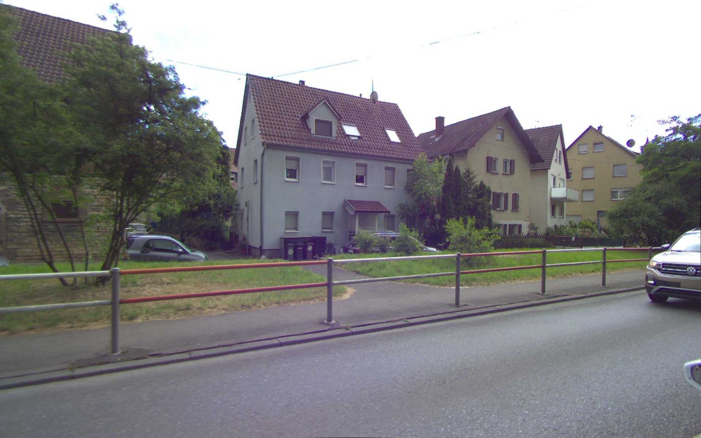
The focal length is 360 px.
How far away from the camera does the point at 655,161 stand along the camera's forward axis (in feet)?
74.2

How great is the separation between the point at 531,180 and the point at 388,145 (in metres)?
17.9

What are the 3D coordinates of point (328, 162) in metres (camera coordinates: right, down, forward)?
(-1.44, -3.34, 21.08)

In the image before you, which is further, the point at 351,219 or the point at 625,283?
the point at 351,219

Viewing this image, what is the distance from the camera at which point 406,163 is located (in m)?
23.7

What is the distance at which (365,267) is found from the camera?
10.1 meters

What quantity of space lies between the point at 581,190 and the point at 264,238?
39378 mm

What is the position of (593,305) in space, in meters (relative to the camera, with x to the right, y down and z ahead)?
(4.51, 1.51, 6.74)

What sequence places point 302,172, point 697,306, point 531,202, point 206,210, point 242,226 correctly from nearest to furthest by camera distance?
point 697,306, point 302,172, point 242,226, point 206,210, point 531,202

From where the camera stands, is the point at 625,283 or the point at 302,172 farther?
the point at 302,172

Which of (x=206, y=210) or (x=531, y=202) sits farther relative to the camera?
(x=531, y=202)

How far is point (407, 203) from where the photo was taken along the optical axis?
72.5ft

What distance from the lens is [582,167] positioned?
42274 mm

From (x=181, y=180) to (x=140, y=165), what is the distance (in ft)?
2.20

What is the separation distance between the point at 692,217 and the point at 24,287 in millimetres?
25333

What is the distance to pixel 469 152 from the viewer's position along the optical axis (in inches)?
1043

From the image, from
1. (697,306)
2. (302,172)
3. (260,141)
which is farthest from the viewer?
(302,172)

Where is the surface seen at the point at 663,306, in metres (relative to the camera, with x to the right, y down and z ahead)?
(5.80, 1.53, 6.71)

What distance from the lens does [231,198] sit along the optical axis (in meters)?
24.7

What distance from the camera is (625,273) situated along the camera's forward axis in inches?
429

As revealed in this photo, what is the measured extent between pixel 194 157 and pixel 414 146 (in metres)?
20.0

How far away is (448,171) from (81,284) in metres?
20.1

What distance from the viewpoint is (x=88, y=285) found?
6.37m
